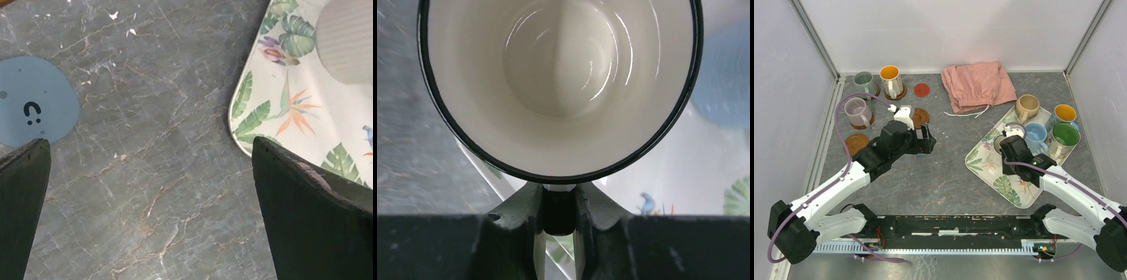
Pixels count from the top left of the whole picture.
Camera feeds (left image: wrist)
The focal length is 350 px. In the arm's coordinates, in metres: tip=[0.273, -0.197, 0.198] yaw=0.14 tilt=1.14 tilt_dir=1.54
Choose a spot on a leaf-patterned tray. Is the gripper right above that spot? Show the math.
Leaf-patterned tray: at (299, 118)
Going straight down, the gripper lands at: (80, 167)
Gap right in the picture ≈ 0.256 m
Gap up in the picture ≈ 0.060 m
Picture right, in the arm's axes = (cos(yaw), sin(yaw)) = (cos(0.14), sin(0.14)) = (0.990, 0.140)
Picture up, in the arm's axes = (-sin(yaw), cos(yaw)) = (-0.140, 0.990)
Move = gap right × picture right + gap up × picture up = 0.256 × (0.990, 0.140) + 0.060 × (-0.140, 0.990) = (0.245, 0.095) m
Target = tip + move = (0.273, -0.197) + (0.245, 0.095) = (0.518, -0.102) m
Length of the move = √(0.245² + 0.095²) = 0.263 m
Lined up (within 0.02 m)? 0.263 ≥ 0.02, so no
